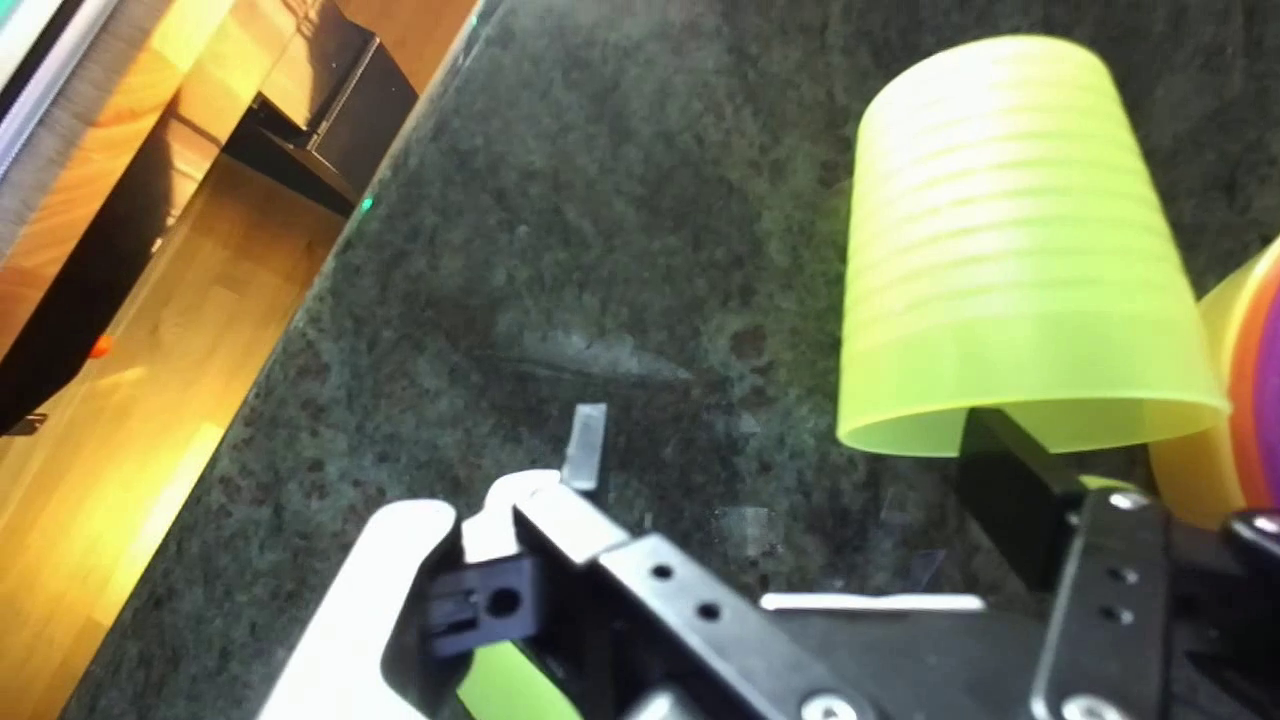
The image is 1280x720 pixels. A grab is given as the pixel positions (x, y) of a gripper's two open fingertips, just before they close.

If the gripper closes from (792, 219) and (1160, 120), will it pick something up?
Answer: Yes

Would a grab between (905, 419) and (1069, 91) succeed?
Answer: No

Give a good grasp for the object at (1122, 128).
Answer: [[797, 265], [1186, 235]]

